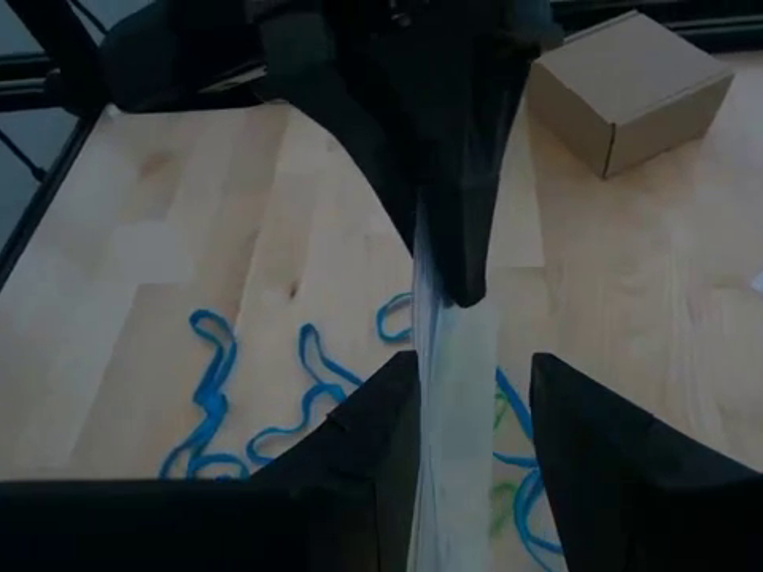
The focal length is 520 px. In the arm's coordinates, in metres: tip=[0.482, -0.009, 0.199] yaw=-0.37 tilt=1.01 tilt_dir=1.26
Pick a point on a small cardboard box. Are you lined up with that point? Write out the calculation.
Small cardboard box: at (631, 88)
Where the gripper would land, going straight down: (481, 552)
Gap right in the picture ≈ 0.129 m
Gap up in the picture ≈ 0.286 m
Picture right, in the arm's axes = (cos(yaw), sin(yaw)) = (cos(-0.37), sin(-0.37)) = (0.932, -0.362)
Picture up, in the arm's axes = (-sin(yaw), cos(yaw)) = (0.362, 0.932)
Move = gap right * picture right + gap up * picture up = 0.129 * (0.932, -0.362) + 0.286 * (0.362, 0.932) = (0.224, 0.220) m
Goal = tip + move = (0.482, -0.009) + (0.224, 0.220) = (0.706, 0.211) m
Length of the move = sqrt(0.224^2 + 0.220^2) = 0.314 m
Lined up (within 0.02 m)? 0.314 >= 0.02, so no
